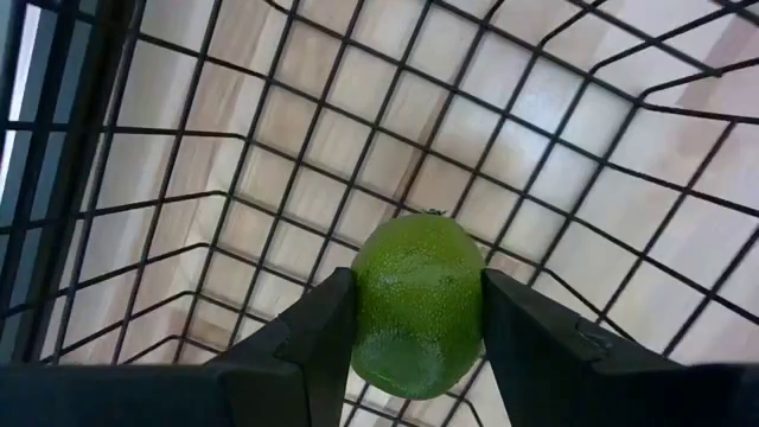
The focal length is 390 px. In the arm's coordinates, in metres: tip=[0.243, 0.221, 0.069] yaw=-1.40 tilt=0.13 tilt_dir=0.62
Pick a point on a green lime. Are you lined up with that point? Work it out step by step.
Green lime: at (418, 301)
Going straight down, the gripper lands at: (418, 284)
Gap right in the picture ≈ -0.001 m
Gap up in the picture ≈ 0.001 m
Picture right, in the arm's axes = (cos(yaw), sin(yaw)) = (cos(-1.40), sin(-1.40)) = (0.170, -0.985)
Picture up, in the arm's axes = (-sin(yaw), cos(yaw)) = (0.985, 0.170)
Move = gap right · picture right + gap up · picture up = -0.001 · (0.170, -0.985) + 0.001 · (0.985, 0.170) = (0.001, 0.001) m
Goal = tip + move = (0.243, 0.221) + (0.001, 0.001) = (0.244, 0.222) m
Length of the move = √(0.001² + 0.001²) = 0.001 m
Lined up (within 0.02 m)? 0.001 < 0.02, so yes
